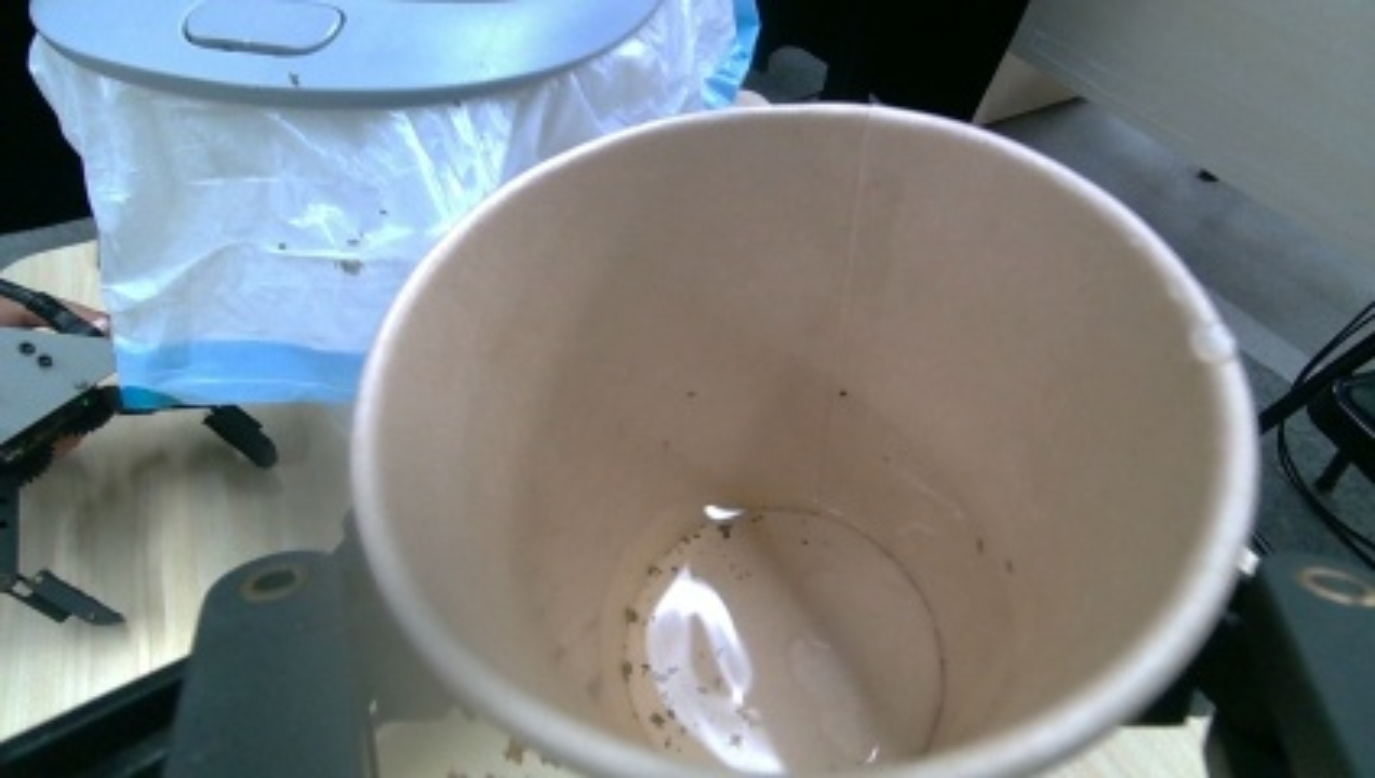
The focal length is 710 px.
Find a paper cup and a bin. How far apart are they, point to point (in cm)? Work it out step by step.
Paper cup: pixel (812, 403), depth: about 16.0 cm
Bin: pixel (358, 50), depth: about 17.8 cm
Offset across the image: about 14.3 cm
Depth offset = 17.8 - 16.0 = 1.8 cm
Straight-line distance = sqrt(offset across the image^2 + depth offset^2) = sqrt(14.3^2 + 1.8^2) = 14.4 cm
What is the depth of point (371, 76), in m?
0.174
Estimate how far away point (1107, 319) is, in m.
0.084
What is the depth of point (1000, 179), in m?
0.092
